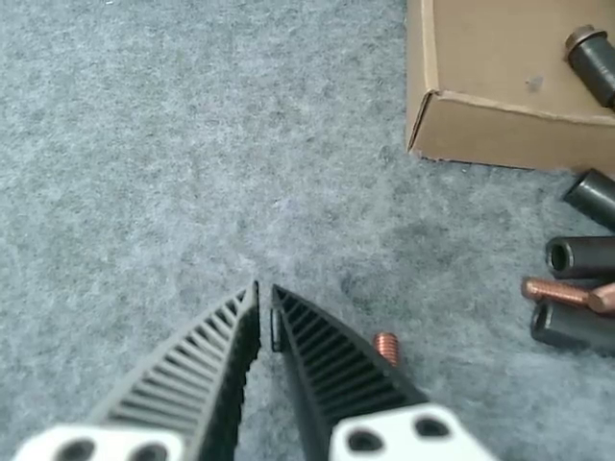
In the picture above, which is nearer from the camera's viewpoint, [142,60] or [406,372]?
[406,372]

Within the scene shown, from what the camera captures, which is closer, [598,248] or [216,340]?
[216,340]

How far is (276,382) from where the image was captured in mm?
155

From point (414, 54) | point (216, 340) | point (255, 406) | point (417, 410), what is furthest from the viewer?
point (414, 54)

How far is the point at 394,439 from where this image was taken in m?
0.070

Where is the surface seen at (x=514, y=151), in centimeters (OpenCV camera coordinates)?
(8.9, -3.6, 18.7)

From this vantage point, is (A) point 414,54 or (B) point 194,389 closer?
(B) point 194,389

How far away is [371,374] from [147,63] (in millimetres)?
195

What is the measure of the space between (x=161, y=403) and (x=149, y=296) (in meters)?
0.092

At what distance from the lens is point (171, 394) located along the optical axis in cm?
8.5

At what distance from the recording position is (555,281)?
0.537 feet

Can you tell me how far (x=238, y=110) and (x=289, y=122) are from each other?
25 millimetres

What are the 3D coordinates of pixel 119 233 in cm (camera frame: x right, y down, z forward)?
(-7.7, 0.0, 17.8)

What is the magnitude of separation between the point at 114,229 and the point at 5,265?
4.6cm

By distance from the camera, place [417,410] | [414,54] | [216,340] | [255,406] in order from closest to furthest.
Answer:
[417,410], [216,340], [255,406], [414,54]

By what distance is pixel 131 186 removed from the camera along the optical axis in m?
0.186

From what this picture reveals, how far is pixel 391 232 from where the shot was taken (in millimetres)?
176

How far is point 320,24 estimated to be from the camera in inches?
9.25

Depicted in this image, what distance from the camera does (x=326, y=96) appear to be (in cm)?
21.1

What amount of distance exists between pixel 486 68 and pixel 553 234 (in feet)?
0.325

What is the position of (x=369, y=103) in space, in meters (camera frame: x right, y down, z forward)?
(0.030, -0.063, 0.209)

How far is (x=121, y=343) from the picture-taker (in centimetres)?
16.2
